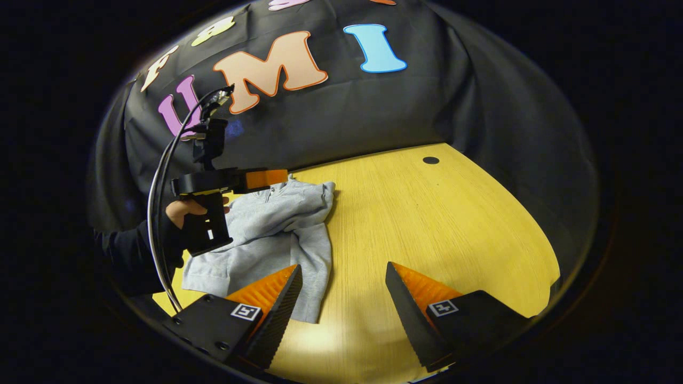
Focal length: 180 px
1. How far does the yellow wood-grain counter located at (437, 223) lie from the point of view of this shot, in cm?
Roughly 29.2 cm
2. Is the surface at (347, 105) in front of the surface at (232, 230), as seen from the camera? (yes/no)
No
3. Tell me the distance from the viewpoint to the surface at (425, 197). (in cm)
Roughly 36.4 cm
4. Distance from the surface at (348, 184) to the surface at (347, 105), in cm?
Roughly 31.5 cm
5. How far back from the lens is the surface at (348, 184), in cm?
Roughly 49.5 cm
6. what's the gap in depth from the surface at (309, 257) to the surface at (359, 127)
(in cm)
Roughly 27.1 cm
7. The yellow wood-grain counter located at (437, 223) and the surface at (232, 230): distance, in cm?
Roughly 48.1 cm
8. From the surface at (425, 197), how far is the surface at (294, 191), in cm?
Roughly 35.3 cm
